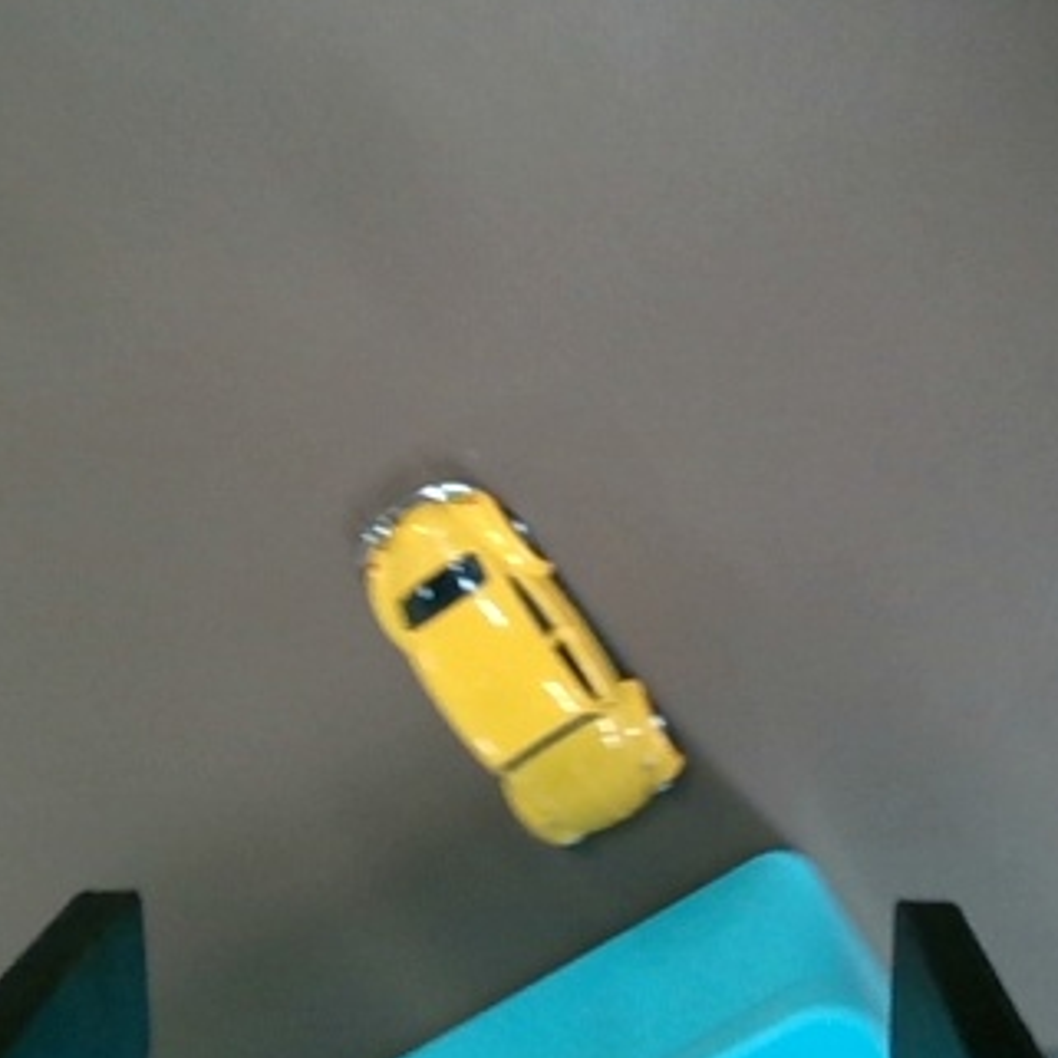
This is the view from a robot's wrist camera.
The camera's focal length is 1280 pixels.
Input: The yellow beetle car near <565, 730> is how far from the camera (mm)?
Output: I'd say 339 millimeters.
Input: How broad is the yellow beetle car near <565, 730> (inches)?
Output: roughly 1.7 inches
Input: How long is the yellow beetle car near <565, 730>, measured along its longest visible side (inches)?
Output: It's 4.1 inches long.
